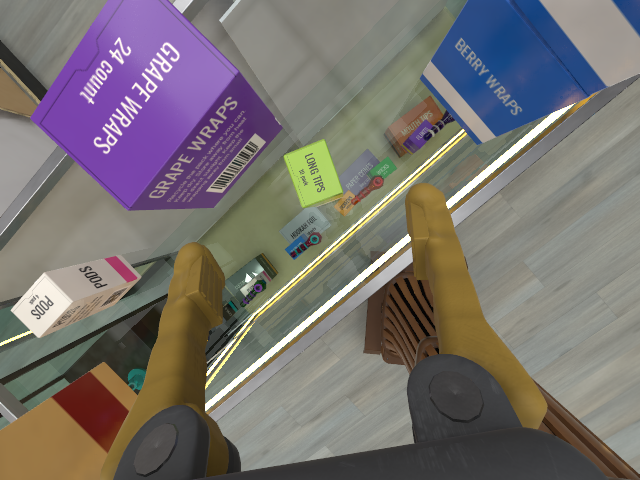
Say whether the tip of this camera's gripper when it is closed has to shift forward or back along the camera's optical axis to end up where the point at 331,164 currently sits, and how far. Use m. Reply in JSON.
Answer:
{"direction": "forward", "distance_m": 0.088}

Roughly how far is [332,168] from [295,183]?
0.035 meters

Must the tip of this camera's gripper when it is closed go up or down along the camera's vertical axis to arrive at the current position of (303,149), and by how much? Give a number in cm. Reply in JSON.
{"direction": "up", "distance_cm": 7.7}

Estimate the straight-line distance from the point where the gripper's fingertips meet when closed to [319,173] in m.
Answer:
0.106

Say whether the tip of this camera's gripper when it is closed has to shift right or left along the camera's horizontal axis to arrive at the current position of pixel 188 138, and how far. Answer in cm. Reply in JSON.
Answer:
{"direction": "left", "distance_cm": 10.8}

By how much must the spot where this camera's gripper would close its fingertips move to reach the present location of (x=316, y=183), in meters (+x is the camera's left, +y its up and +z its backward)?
(-0.003, 0.048, -0.091)

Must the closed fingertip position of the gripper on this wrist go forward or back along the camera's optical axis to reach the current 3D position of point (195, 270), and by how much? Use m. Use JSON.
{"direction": "back", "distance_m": 0.020}

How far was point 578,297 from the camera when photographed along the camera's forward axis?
1327mm

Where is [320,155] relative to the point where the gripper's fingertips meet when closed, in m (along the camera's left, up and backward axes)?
(-0.007, 0.071, -0.088)

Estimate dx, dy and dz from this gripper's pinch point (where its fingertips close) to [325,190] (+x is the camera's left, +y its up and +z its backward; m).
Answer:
(-0.011, 0.042, -0.091)

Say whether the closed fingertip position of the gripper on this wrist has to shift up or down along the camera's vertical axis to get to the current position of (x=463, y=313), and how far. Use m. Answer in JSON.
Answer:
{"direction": "down", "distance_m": 0.021}

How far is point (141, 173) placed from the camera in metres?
0.229

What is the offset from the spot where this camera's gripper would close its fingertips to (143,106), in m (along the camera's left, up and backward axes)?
(0.145, 0.113, -0.085)

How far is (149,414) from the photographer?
6.6cm

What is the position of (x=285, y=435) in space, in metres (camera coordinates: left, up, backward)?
(0.214, -1.210, -1.588)

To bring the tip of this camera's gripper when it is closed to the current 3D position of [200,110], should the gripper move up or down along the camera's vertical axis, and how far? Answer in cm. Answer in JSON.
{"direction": "up", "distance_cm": 10.7}

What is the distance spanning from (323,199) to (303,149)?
0.047 metres

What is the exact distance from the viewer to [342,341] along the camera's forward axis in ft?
4.823

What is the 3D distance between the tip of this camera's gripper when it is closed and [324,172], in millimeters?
106
